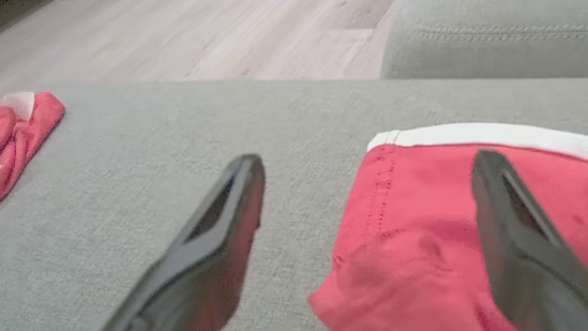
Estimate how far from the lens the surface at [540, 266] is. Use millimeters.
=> 79 mm from the camera.
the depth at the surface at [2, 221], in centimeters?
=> Its depth is about 36.3 cm.
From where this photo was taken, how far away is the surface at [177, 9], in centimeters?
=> Estimated at 172.9 cm.
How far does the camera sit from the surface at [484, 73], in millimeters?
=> The surface at [484, 73] sits about 470 mm away.
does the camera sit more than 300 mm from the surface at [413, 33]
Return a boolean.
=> True
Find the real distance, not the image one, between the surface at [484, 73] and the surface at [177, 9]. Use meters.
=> Around 1.436 m.
